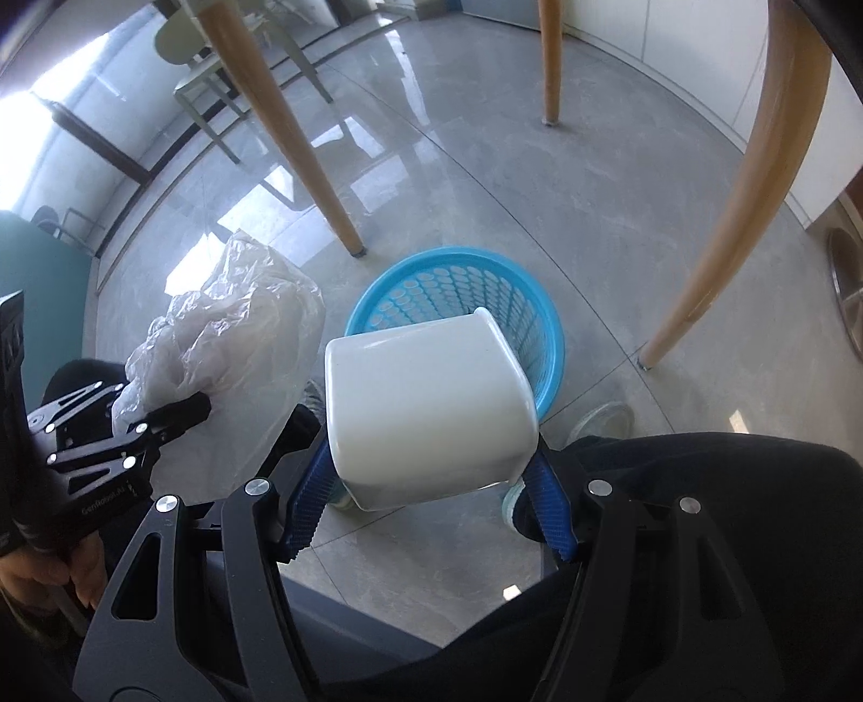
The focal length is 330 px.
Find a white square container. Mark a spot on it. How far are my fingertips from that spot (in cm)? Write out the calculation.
Where the fingertips would meet: pixel (433, 434), depth ~ 12.9 cm
White square container: pixel (430, 405), depth ~ 9.0 cm
Forward = object depth - fingertip depth = 9.0 - 12.9 = -3.9 cm
Right of the fingertips ~ -0.1 cm
Down from the fingertips ~ -1.9 cm
Total distance = sqrt(forward**2 + right**2 + down**2) = sqrt((-3.9)**2 + (-0.1)**2 + (-1.9)**2) = 4.3 cm
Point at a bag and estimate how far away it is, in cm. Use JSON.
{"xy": [241, 339], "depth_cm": 15.1}
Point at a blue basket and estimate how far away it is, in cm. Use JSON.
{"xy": [451, 281], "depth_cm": 46.6}
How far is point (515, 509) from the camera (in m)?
0.45
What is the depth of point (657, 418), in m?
0.50
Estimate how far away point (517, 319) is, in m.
0.48
